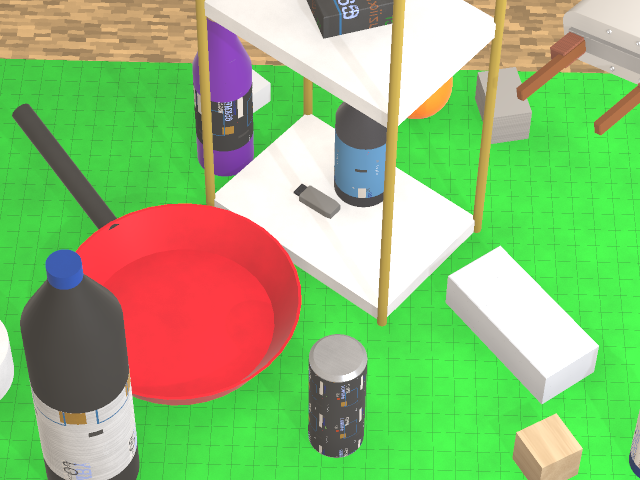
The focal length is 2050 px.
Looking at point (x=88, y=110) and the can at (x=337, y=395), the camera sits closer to the can at (x=337, y=395).
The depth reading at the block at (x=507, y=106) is 2.17m.
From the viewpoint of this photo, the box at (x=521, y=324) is 1.99m away.
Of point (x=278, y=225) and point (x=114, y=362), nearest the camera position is point (x=114, y=362).
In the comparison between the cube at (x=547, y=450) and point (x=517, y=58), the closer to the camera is the cube at (x=547, y=450).
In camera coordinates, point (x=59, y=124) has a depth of 2.20m.
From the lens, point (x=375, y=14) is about 1.86m away.
